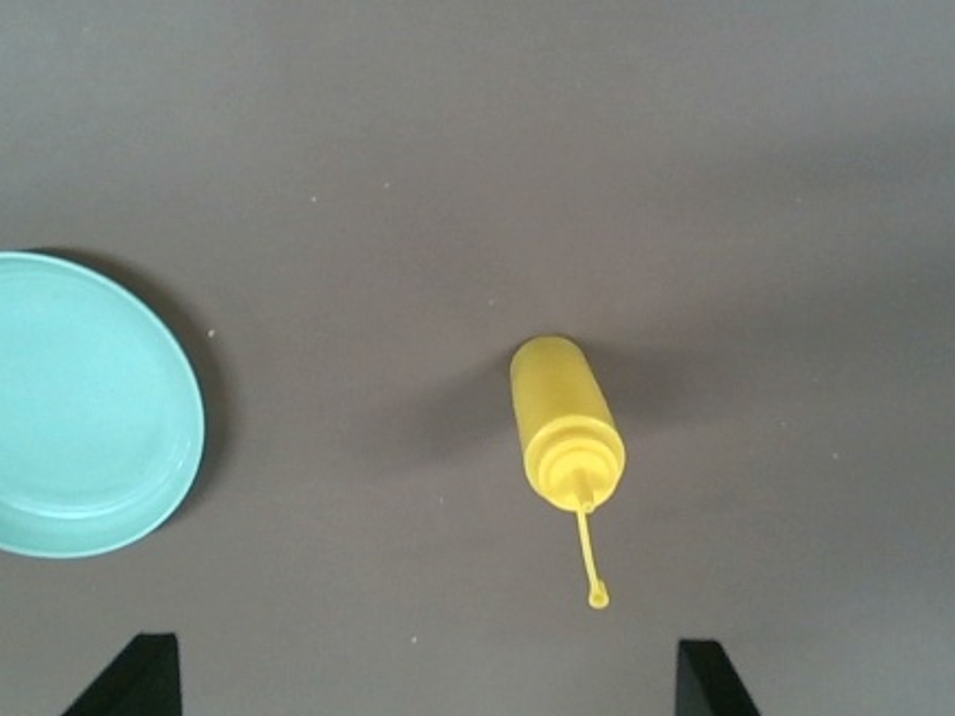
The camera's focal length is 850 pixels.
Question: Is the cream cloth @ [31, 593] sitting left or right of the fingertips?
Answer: I'd need a view that shows the cream cloth, and this one doesn't.

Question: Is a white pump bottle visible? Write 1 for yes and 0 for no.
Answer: 0

